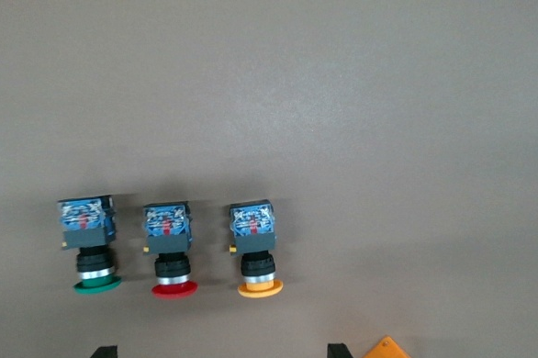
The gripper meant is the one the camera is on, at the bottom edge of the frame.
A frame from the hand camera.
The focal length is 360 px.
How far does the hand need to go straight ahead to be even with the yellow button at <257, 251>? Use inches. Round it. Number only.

5

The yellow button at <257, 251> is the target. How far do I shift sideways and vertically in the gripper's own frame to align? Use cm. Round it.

right: 2, then up: 2

